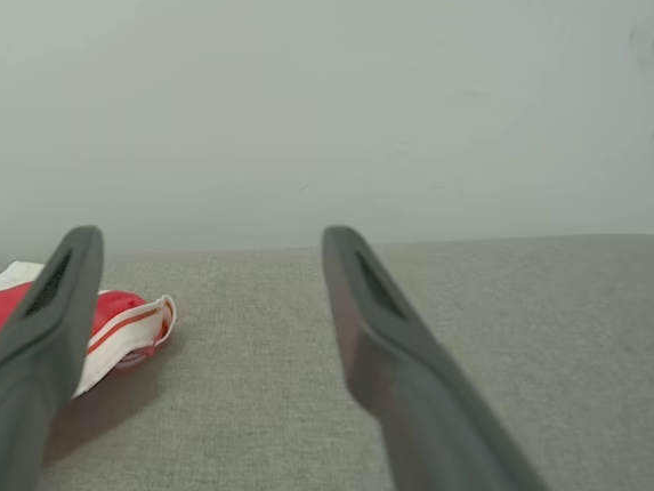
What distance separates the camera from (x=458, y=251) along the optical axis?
0.46 metres

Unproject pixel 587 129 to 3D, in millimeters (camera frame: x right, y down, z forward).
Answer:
(258, -119, 620)

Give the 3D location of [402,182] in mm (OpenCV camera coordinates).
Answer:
(78, -69, 626)

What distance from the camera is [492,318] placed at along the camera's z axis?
381mm

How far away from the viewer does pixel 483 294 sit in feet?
1.33

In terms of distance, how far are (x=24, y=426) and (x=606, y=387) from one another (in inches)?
12.80

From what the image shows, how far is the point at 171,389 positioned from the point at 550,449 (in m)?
0.19

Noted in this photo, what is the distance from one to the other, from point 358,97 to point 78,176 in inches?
12.45

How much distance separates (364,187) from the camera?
2.051 feet

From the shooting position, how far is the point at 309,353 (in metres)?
0.34

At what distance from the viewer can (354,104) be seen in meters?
0.58

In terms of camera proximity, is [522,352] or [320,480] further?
[522,352]

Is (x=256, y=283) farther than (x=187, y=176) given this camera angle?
No

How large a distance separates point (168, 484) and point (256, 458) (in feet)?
0.14

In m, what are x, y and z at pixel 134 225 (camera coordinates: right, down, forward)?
(-0.222, -0.023, 0.618)

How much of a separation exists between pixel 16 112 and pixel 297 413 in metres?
0.46

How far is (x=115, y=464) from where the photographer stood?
267 mm

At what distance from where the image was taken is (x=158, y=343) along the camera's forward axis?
0.34m

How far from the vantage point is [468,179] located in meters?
0.63

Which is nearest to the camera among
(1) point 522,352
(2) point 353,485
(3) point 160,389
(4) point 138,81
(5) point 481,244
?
(2) point 353,485

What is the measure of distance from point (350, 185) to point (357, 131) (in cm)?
6.1

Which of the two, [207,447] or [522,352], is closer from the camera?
[207,447]

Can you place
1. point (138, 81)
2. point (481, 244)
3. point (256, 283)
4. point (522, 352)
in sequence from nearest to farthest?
point (522, 352), point (256, 283), point (481, 244), point (138, 81)
